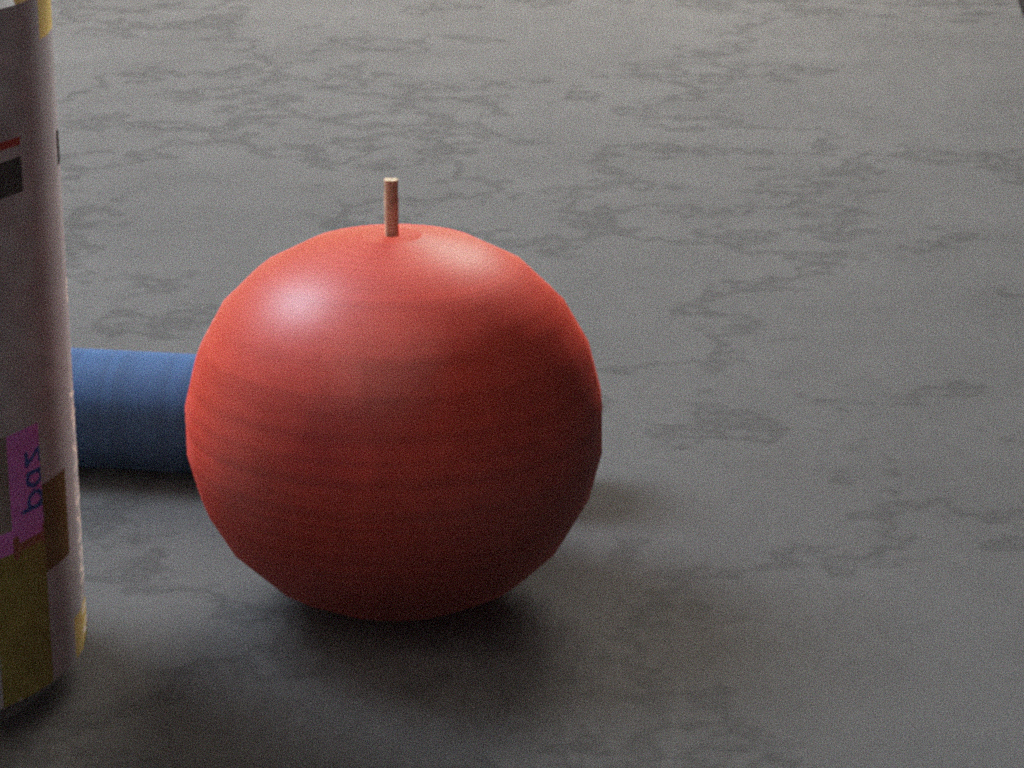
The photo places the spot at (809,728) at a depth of 17.3 inches.
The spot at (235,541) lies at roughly 18.3 inches from the camera.
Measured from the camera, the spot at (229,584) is 19.6 inches away.
